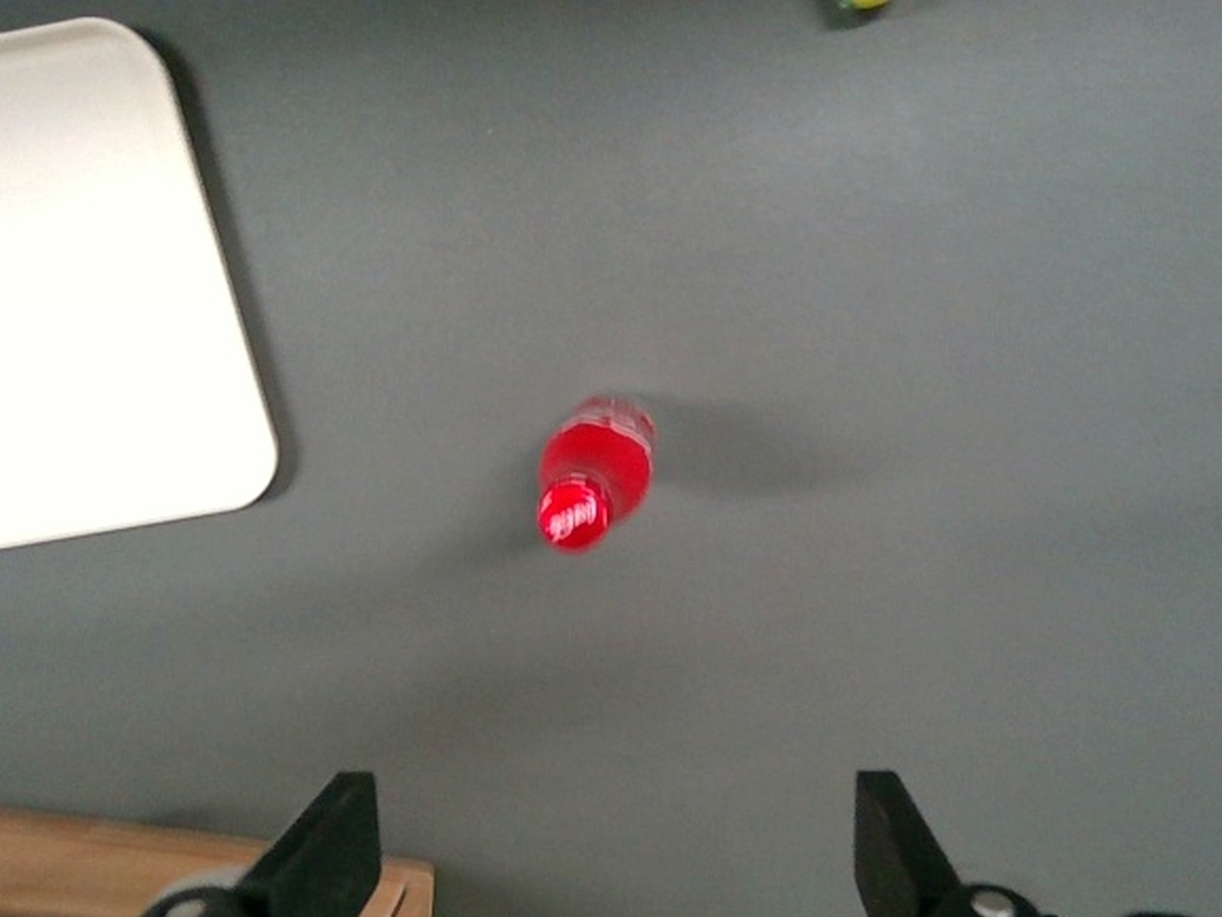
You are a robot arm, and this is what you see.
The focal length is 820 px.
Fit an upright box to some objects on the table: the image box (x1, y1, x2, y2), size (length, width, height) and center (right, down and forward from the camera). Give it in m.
- red bottle: [537, 396, 655, 552], [0.044, 0.041, 0.179], [-0.003, -0.005, 0.387] m

